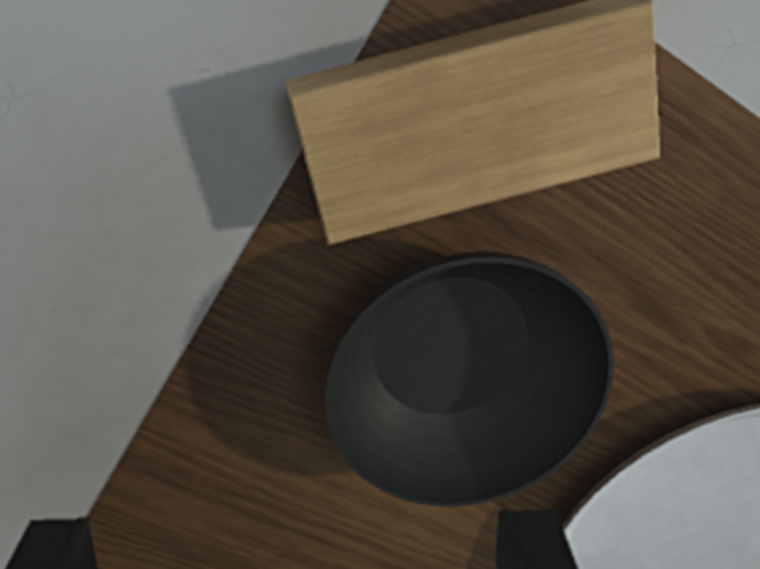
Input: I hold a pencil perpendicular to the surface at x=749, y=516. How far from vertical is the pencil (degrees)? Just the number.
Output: 0
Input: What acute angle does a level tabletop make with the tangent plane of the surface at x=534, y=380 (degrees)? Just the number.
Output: 43
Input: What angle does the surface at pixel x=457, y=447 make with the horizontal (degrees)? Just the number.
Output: 49
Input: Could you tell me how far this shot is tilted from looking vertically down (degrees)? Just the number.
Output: 27
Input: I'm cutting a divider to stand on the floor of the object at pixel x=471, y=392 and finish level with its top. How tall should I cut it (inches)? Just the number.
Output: 1.3
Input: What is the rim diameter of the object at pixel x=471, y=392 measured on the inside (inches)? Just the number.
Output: 4.3
